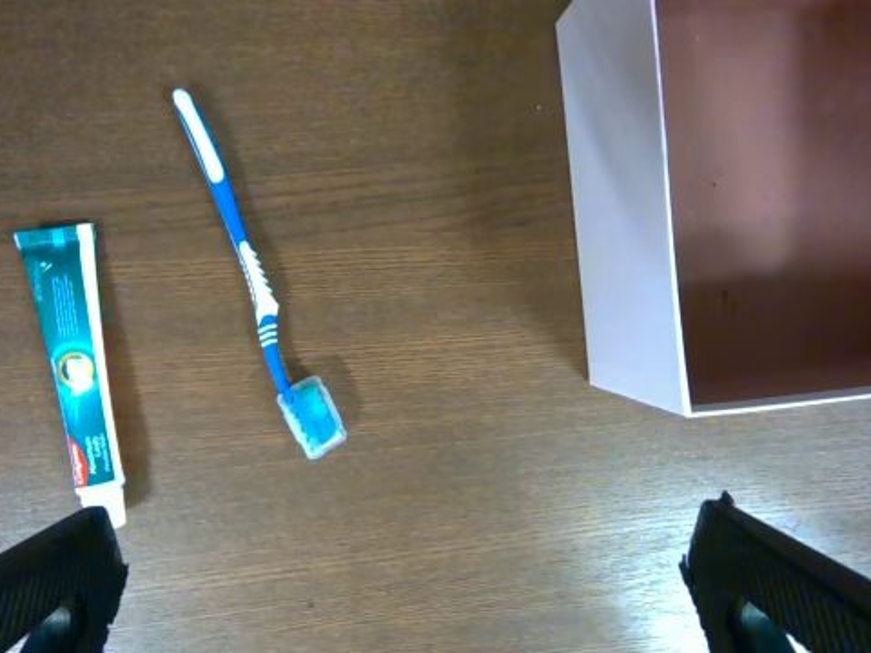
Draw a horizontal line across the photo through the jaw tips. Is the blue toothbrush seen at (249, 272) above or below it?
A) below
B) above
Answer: B) above
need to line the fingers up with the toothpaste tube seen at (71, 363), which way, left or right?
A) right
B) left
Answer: B) left
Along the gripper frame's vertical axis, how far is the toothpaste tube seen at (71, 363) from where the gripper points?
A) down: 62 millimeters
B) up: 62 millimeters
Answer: A) down: 62 millimeters
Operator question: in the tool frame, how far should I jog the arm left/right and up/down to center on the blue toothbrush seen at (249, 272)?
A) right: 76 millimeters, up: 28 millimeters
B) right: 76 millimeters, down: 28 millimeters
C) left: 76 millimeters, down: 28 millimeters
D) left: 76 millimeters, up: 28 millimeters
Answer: C) left: 76 millimeters, down: 28 millimeters
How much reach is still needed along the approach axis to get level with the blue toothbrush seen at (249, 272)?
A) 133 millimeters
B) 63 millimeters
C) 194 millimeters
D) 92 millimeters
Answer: C) 194 millimeters
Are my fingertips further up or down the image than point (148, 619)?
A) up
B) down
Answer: A) up
